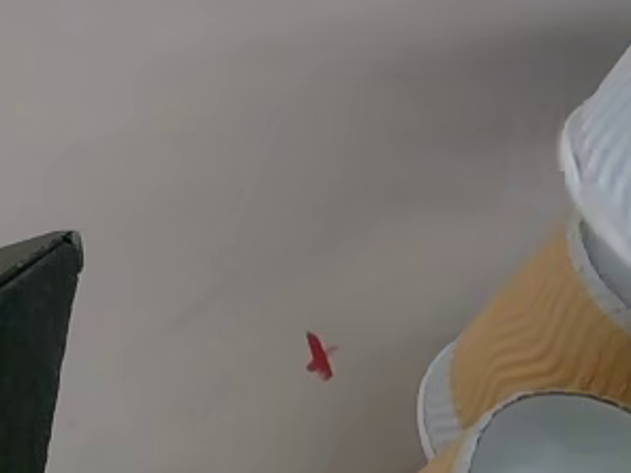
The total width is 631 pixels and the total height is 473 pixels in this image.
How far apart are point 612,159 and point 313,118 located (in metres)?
0.181

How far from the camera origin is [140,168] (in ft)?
0.922

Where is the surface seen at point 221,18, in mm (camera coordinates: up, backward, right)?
(90, -347, -39)

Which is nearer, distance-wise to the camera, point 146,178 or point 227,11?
point 146,178

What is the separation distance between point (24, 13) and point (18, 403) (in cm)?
27.1

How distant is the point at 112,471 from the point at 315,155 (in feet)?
0.456

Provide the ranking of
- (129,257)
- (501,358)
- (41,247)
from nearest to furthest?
(41,247)
(501,358)
(129,257)

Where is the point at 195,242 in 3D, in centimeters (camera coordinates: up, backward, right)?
(-0.2, -26.6, -3.7)

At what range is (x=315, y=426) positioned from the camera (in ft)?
0.765

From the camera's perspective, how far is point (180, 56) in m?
0.325

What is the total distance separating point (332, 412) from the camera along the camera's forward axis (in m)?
0.237

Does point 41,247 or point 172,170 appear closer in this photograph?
point 41,247

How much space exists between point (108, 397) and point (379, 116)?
158mm

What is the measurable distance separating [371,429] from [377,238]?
0.072 metres

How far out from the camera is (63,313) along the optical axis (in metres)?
0.099

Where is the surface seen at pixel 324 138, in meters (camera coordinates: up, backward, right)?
(0.036, -0.313, 0.003)

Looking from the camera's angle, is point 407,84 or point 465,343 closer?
point 465,343

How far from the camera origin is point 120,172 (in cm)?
27.8

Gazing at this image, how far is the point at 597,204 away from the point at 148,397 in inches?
5.13

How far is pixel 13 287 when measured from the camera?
0.267 feet

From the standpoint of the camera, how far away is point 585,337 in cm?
18.5

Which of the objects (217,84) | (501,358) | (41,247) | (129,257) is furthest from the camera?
(217,84)

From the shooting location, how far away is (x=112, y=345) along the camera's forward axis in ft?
0.768
